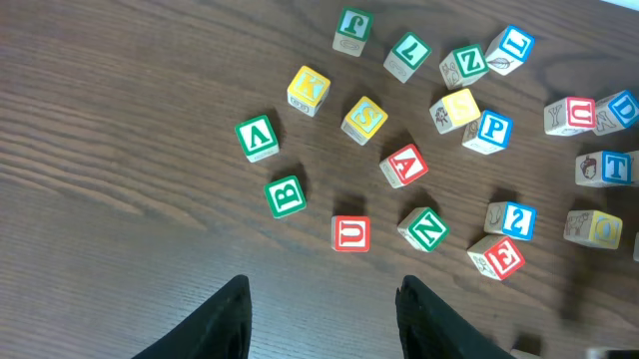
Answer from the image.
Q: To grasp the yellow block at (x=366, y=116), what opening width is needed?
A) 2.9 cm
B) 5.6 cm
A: A
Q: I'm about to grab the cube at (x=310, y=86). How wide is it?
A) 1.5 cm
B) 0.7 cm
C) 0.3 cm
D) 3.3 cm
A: D
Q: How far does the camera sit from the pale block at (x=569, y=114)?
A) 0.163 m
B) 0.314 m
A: B
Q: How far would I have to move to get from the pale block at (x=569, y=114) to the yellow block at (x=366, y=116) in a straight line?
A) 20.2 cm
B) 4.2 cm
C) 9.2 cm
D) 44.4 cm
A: A
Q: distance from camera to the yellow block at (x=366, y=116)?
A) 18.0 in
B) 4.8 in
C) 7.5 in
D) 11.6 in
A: D
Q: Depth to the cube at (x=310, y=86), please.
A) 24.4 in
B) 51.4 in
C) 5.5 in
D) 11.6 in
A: D
